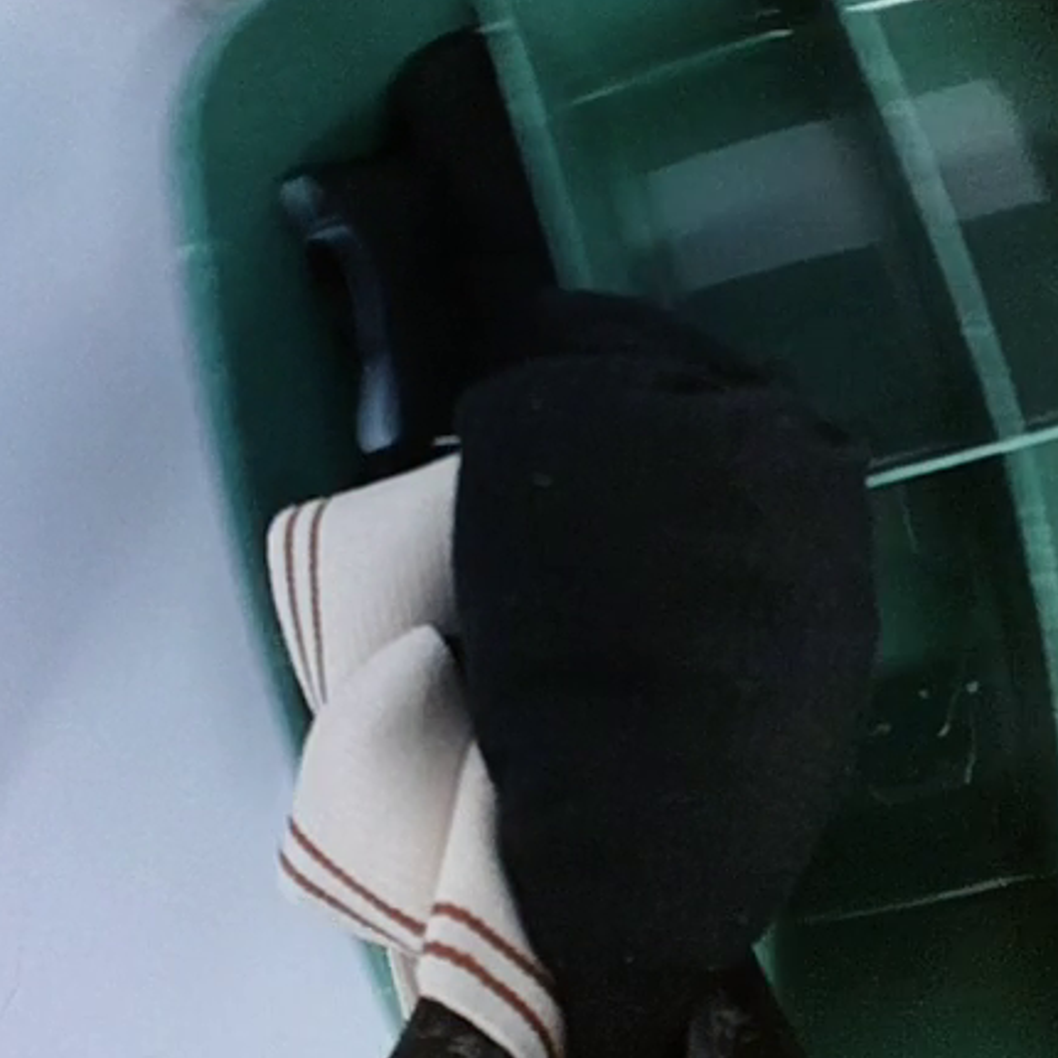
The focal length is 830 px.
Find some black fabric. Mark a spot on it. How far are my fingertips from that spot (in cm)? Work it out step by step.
Where the fingertips would meet: pixel (598, 929), depth ≈ 9.3 cm
Black fabric: pixel (663, 567), depth ≈ 8.1 cm
Ahead = object depth − fingertip depth = 8.1 − 9.3 = -1.2 cm
Right of the fingertips ≈ 0.6 cm
Down from the fingertips ≈ -4.6 cm
Total distance = √(ahead² + right² + down²) = √((-1.2)² + 0.6² + (-4.6)²) = 4.8 cm
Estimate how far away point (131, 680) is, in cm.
19.0
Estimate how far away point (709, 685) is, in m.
0.078
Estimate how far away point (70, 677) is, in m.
0.173
